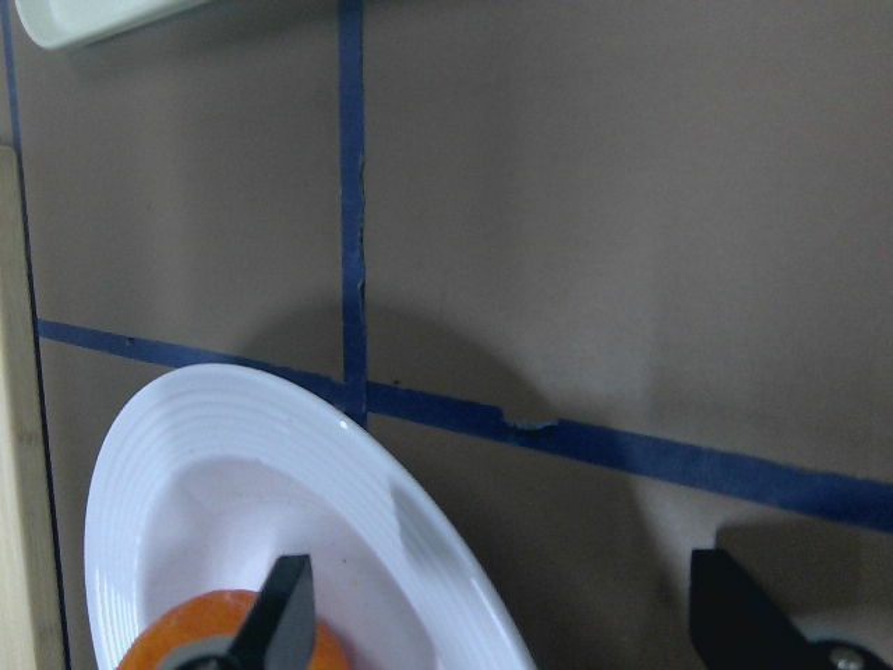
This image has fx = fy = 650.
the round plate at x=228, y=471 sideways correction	left 8.3 centimetres
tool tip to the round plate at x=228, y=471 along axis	4.7 centimetres
